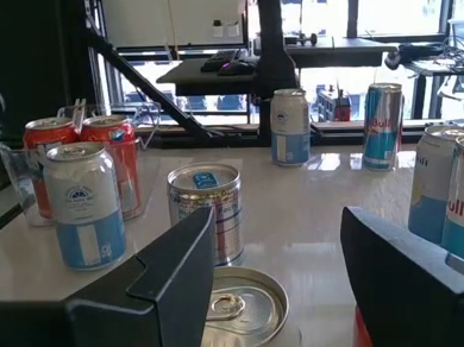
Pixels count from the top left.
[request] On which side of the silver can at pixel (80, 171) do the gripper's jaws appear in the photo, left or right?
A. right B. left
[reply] A
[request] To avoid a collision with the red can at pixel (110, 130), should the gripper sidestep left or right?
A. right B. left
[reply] A
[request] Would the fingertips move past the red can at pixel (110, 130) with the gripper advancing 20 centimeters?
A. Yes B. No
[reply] B
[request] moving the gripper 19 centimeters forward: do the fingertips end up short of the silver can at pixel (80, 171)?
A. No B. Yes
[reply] B
